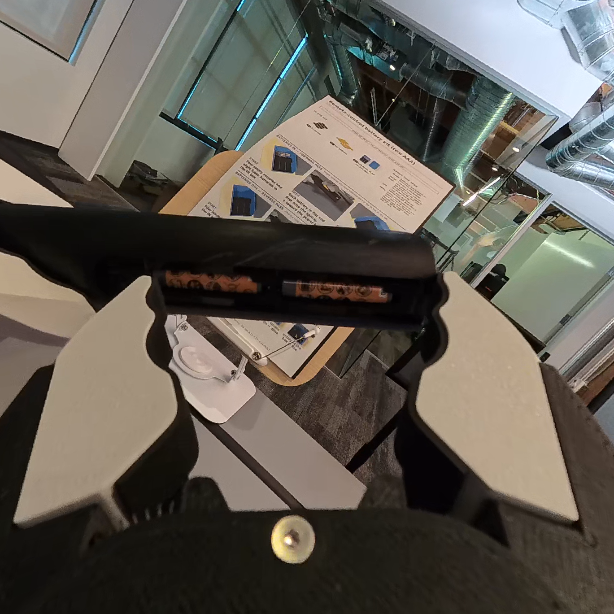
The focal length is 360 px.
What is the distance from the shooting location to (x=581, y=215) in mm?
3469

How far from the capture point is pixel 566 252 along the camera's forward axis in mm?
3815

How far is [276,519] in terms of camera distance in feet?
0.18

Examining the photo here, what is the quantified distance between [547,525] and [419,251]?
9.3 cm

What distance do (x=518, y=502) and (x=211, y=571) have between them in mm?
48

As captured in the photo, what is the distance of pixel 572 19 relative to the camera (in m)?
2.09

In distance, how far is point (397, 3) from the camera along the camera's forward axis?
7.977 feet

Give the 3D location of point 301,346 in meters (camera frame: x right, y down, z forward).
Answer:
(-0.009, 0.053, 0.510)

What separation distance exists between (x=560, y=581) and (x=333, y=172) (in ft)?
1.89

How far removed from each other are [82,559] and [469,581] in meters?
0.05

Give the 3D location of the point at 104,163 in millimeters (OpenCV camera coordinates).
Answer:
(-1927, -1369, 3303)

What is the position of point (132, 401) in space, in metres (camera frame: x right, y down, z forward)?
(-0.036, 0.019, 0.076)

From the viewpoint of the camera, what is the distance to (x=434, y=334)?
0.323 ft

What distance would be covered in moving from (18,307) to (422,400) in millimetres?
131

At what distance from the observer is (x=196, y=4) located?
2.90 m

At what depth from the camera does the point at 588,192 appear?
3.42 m

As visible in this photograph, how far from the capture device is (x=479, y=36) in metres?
2.35

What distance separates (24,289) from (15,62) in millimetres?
3498
